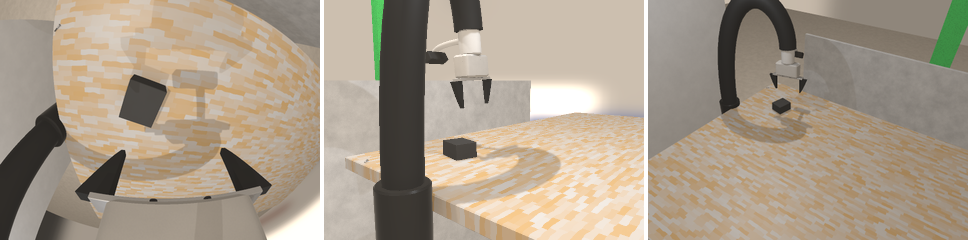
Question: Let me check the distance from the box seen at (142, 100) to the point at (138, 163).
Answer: Approximately 0.18 m

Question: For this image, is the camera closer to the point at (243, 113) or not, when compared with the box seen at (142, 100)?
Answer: No

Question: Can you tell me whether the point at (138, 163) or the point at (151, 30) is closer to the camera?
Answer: The point at (151, 30)

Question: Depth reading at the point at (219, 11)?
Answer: Approximately 0.16 m

